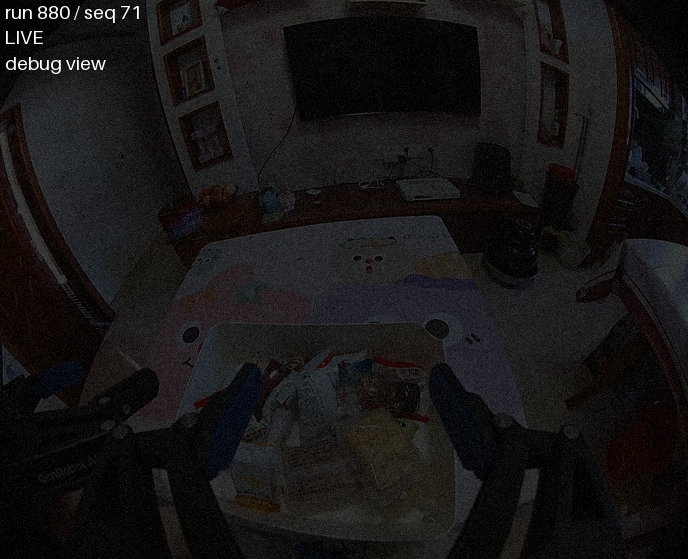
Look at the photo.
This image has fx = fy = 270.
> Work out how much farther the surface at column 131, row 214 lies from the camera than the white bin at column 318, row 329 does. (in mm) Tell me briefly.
By about 1479 mm.
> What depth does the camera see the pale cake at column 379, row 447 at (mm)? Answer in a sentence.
The camera is 228 mm from the pale cake at column 379, row 447.
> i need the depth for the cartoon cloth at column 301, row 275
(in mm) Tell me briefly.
Somewhere near 534 mm.
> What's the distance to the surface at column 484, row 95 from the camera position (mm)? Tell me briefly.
It's 1103 mm away.
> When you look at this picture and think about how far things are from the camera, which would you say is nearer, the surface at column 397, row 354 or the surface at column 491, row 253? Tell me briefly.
The surface at column 397, row 354, it seems.
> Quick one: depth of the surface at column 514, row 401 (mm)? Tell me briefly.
293 mm or so.
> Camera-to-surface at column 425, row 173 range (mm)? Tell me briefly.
Depth: 1498 mm.
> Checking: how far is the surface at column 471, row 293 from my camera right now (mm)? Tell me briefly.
Depth: 442 mm.
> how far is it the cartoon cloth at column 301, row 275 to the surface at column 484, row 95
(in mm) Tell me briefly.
roughly 1645 mm
